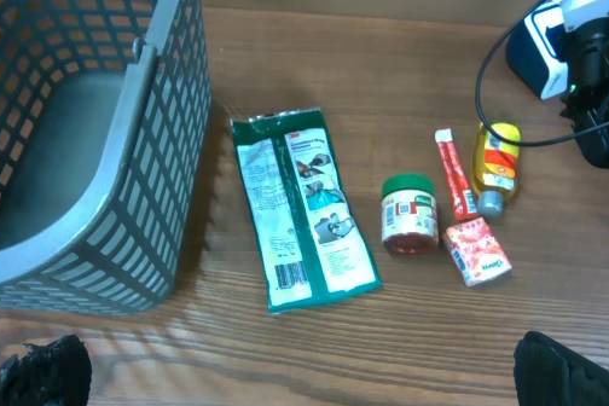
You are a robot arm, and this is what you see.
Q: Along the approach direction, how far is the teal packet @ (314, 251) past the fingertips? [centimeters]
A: 34.9cm
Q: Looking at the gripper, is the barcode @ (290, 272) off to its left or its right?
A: Left
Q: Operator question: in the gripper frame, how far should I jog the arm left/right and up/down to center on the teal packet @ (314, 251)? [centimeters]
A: 0.4cm to the right / 18.0cm down
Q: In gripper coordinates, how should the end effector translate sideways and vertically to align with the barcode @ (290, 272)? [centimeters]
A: 2.6cm to the left / 19.5cm down
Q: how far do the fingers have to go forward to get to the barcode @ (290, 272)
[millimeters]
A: 327mm
